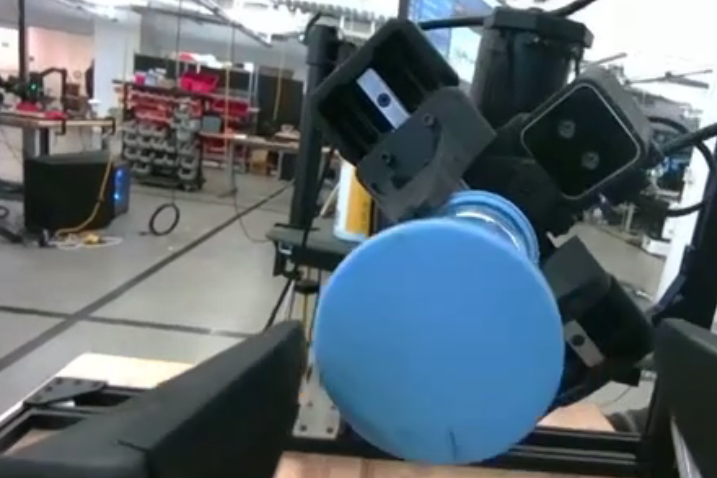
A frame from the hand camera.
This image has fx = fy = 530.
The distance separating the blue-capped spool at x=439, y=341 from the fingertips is 2.1 cm.
